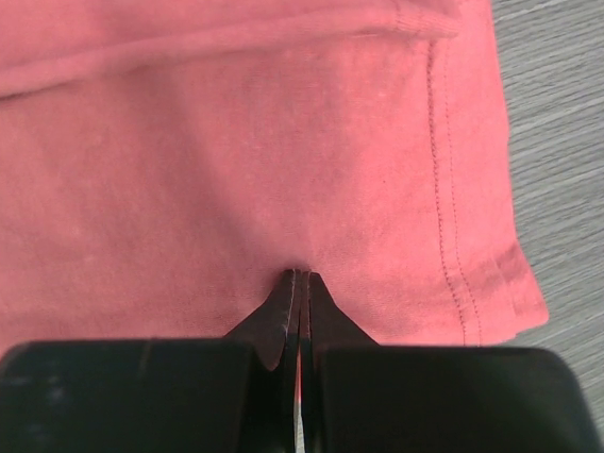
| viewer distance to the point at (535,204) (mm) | 167 |
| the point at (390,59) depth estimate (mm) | 134 |
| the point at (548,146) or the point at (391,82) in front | point at (391,82) |
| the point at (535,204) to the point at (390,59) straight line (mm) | 86 |
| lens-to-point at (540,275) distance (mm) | 175 |
